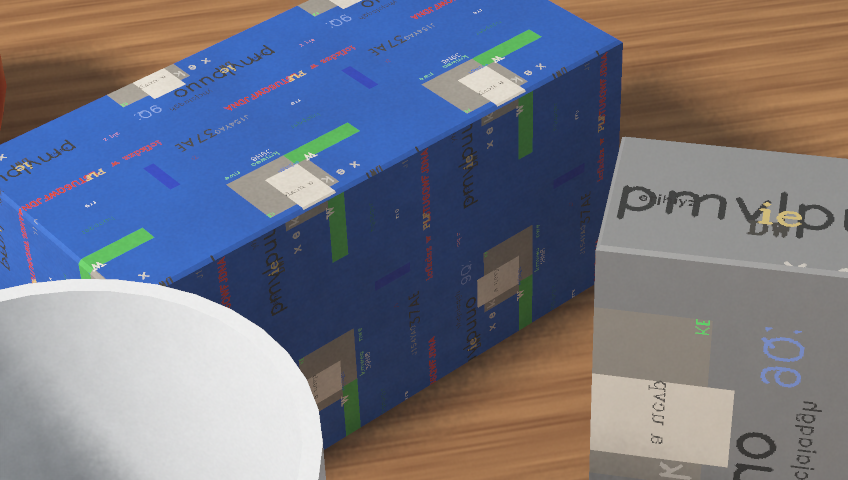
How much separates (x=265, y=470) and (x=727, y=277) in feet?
0.34

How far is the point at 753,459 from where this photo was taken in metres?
0.41

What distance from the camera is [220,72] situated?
0.45 metres

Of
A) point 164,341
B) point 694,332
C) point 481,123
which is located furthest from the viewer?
point 481,123

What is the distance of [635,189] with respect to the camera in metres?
0.40

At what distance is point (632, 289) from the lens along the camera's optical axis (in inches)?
15.31

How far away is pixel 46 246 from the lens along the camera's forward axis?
410 millimetres

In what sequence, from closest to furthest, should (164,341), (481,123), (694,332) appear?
(164,341) → (694,332) → (481,123)

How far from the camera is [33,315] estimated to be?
12.81 inches

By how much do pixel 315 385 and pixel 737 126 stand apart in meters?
0.17

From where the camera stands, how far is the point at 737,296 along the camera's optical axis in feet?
1.26

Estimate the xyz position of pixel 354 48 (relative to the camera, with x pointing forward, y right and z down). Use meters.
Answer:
(0.457, -0.016, -0.044)

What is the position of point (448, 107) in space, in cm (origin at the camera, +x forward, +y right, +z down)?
(43.7, 0.5, -2.9)

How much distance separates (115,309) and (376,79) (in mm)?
136

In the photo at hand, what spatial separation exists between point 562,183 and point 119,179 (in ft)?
0.35

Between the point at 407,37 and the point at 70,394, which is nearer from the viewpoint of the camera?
the point at 70,394

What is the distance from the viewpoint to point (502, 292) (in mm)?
471

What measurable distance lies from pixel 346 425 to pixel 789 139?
16.2 cm

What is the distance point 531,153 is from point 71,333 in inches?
6.04

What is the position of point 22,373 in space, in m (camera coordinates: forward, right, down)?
(0.332, -0.067, 0.022)

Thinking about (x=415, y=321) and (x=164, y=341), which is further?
(x=415, y=321)

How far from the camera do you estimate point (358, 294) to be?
43.5 centimetres

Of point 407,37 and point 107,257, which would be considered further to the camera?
point 407,37
